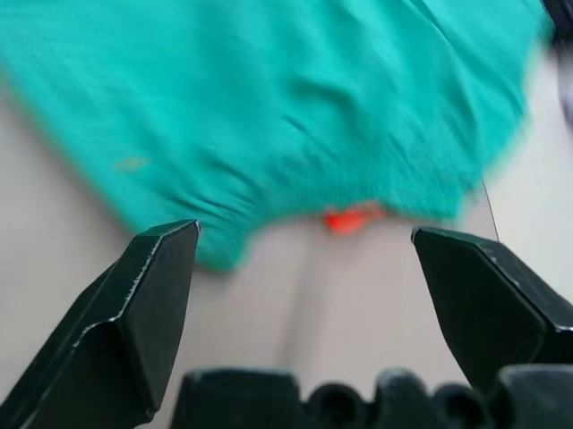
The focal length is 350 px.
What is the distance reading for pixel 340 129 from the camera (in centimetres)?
19.2

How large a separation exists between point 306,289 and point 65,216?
10.8 cm

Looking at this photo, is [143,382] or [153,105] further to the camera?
[153,105]

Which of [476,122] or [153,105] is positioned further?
[476,122]

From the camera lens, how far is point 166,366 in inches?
2.87

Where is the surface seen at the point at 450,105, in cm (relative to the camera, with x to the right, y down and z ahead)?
(12.3, -7.9, 25.6)

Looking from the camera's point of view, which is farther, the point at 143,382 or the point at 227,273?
the point at 227,273

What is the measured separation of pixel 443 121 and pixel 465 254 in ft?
0.67

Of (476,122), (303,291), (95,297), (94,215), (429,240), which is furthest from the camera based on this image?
(476,122)

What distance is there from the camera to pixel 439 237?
0.09 meters

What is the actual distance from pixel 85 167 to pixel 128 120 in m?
0.03

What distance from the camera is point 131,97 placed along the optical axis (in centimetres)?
14.8

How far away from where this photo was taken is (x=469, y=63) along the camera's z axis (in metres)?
0.29

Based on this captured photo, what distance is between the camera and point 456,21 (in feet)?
0.95

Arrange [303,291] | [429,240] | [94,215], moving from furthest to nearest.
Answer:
[303,291] → [94,215] → [429,240]

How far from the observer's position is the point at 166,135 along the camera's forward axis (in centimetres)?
15.0

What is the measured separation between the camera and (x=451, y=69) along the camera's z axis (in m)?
0.25

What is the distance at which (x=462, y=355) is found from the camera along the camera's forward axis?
7.8 cm

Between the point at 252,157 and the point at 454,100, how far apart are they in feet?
0.58

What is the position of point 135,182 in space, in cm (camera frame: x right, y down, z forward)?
(-5.8, -1.2, 14.1)

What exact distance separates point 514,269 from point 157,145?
0.13m

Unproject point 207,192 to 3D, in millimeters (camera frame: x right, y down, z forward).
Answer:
(-32, -9, 151)

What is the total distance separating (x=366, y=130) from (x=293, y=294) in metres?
0.10
